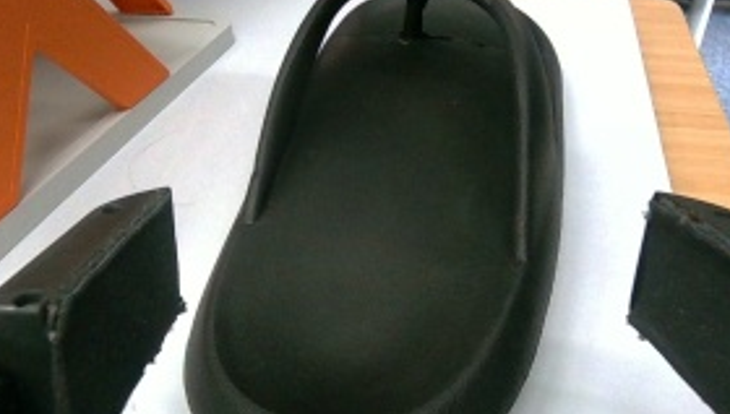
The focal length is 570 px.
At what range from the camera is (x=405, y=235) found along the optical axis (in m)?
0.17

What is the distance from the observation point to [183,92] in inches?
11.53

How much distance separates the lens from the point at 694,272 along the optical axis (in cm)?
8.2

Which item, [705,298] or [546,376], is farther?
[546,376]

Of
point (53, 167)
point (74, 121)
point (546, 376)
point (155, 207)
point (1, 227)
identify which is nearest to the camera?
point (155, 207)

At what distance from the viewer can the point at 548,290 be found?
15.6cm

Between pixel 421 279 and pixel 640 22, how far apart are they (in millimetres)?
310

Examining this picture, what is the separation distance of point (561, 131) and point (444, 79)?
0.200 ft

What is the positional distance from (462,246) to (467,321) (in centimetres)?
2.9

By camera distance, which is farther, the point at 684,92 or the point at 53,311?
the point at 684,92

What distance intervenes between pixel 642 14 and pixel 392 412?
36.5cm

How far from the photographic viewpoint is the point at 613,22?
1.115 feet

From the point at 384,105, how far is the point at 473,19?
0.10 meters

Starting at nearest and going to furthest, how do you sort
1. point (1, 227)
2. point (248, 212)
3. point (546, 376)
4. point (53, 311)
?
point (53, 311) → point (546, 376) → point (248, 212) → point (1, 227)

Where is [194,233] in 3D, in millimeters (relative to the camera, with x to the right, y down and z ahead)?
(-62, 9, 206)

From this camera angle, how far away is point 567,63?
300mm

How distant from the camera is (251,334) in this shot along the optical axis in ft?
0.47

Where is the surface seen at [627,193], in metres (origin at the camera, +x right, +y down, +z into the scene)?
(0.097, -0.005, 0.213)

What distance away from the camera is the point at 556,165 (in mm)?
187

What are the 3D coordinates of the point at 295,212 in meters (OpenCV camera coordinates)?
(-0.022, 0.002, 0.180)

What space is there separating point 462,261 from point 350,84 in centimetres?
11.8

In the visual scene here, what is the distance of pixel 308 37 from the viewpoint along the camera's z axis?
0.693 feet

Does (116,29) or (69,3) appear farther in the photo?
(116,29)
